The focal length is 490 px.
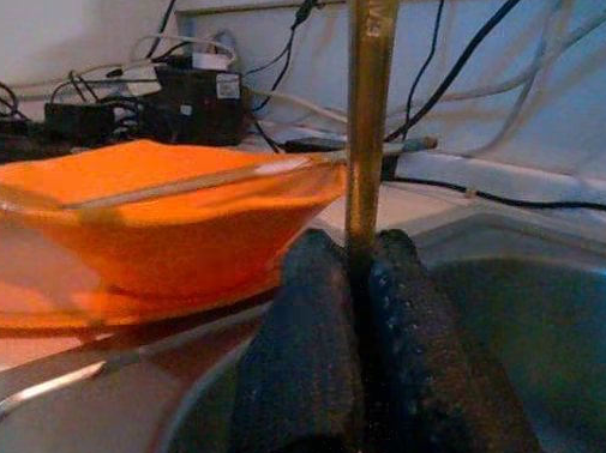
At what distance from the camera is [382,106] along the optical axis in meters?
0.08

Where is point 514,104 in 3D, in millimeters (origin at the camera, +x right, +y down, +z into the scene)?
(200, -115, 451)

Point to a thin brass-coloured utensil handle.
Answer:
(367, 85)

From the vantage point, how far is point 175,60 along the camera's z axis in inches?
27.58

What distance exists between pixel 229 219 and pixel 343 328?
0.442 feet

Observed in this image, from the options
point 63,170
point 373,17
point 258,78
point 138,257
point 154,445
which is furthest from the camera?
point 258,78

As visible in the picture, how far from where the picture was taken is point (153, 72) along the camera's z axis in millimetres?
688

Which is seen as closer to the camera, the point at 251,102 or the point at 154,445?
the point at 154,445

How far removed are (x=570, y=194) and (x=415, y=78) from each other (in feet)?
0.63

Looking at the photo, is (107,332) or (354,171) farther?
(107,332)

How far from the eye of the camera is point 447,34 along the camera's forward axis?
1.539 ft

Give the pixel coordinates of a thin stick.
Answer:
(204, 181)

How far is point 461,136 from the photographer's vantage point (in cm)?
50.0

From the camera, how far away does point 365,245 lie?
8.8 cm

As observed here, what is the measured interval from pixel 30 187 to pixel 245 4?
51.6 centimetres

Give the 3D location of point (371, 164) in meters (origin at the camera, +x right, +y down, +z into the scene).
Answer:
(0.012, -0.011, 0.082)

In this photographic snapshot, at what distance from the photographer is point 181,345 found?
0.22 meters

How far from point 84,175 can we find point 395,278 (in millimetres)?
286

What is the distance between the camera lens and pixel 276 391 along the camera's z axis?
60mm
